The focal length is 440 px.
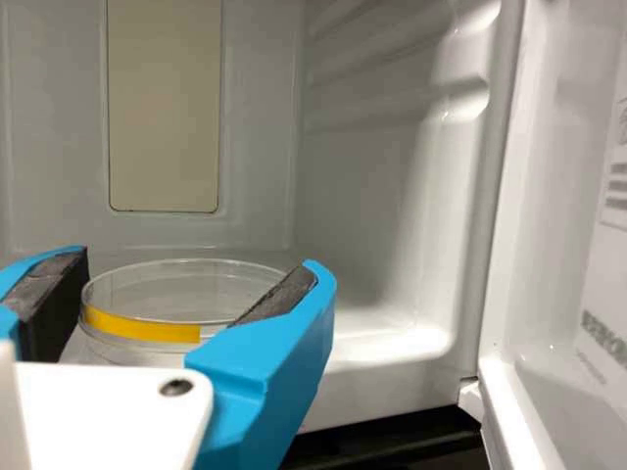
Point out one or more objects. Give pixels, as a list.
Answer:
- yellow strip (148, 327)
- petri dish (186, 304)

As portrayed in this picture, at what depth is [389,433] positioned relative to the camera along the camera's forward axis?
0.666 feet

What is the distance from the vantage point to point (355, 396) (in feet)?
0.64

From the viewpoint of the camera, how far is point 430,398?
0.21 metres

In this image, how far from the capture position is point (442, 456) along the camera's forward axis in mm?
205
